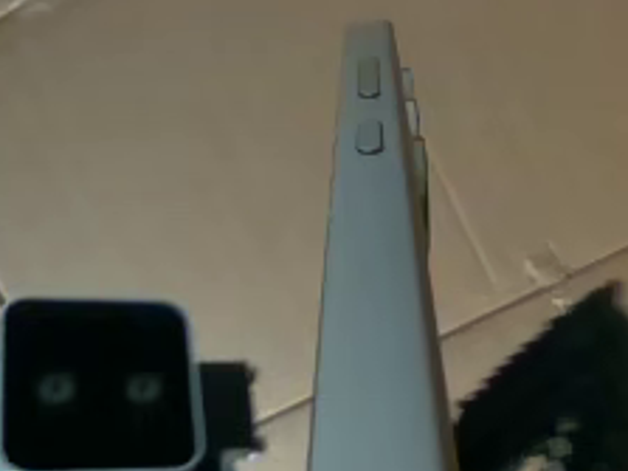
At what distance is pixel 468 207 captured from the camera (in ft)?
2.33

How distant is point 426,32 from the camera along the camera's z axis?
0.68 m

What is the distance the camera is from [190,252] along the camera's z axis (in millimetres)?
739

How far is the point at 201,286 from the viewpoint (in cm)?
74.6

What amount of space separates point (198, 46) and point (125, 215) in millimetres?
144

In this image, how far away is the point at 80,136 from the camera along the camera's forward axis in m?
0.72

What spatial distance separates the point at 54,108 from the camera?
2.350 ft

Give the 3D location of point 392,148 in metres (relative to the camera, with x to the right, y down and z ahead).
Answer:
(0.012, -0.012, 0.134)

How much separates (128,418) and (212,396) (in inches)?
0.84

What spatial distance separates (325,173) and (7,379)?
0.53m

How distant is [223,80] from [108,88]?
0.288 ft

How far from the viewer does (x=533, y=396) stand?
128 millimetres

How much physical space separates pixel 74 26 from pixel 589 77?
1.246 ft

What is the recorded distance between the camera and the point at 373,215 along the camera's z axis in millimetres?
121

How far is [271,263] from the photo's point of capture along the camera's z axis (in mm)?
736

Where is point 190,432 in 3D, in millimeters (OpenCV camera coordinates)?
(-27, 43, 196)

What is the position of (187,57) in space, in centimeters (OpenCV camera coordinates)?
(-9.2, -12.9, 69.8)

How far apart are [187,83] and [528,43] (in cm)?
25.3
